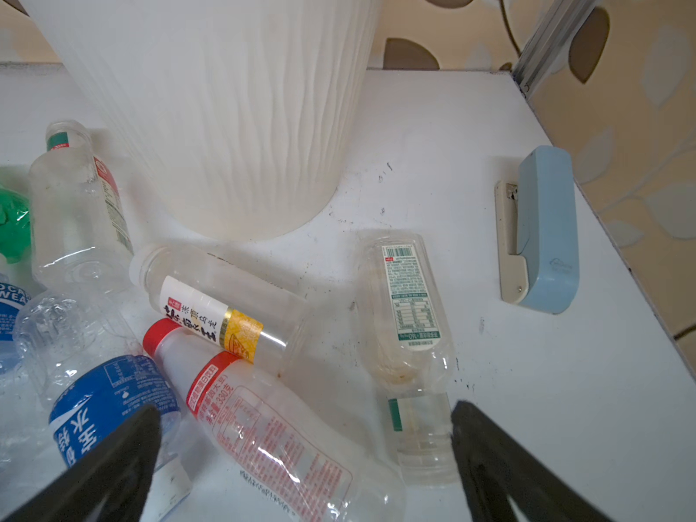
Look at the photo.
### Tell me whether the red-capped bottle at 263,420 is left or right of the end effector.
Left

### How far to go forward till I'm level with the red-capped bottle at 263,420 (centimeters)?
Around 5.3 centimeters

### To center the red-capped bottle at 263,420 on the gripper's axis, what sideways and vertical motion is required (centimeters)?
Left: 2.5 centimeters; down: 7.6 centimeters

